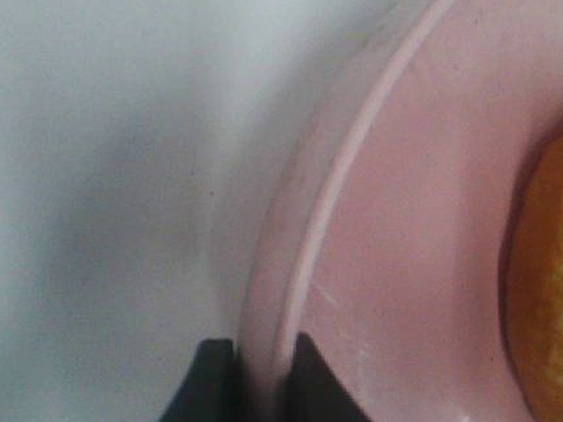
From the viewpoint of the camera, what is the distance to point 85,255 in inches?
6.17

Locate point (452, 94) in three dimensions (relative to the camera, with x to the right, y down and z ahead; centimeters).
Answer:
(4.0, -2.7, 15.8)

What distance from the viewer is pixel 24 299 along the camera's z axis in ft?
0.49

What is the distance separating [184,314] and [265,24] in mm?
81

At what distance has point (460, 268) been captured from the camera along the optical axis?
172mm

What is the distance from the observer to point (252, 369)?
10.4 cm

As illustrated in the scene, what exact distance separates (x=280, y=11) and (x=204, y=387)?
0.12 metres

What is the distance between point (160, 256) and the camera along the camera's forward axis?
0.539ft

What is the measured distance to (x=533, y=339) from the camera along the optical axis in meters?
0.17

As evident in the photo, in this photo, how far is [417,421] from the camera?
16.0 centimetres

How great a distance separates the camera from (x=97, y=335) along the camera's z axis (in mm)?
157

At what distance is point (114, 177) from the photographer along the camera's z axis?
0.526ft

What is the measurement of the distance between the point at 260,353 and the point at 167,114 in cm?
8.4

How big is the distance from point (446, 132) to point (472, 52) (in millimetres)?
19

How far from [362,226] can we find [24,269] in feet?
0.26

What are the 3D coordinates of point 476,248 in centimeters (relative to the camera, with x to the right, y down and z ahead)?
(5.1, 1.0, 17.4)

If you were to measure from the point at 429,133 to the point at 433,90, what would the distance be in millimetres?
10

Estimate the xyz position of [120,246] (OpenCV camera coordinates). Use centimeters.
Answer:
(-4.0, 0.9, 16.0)
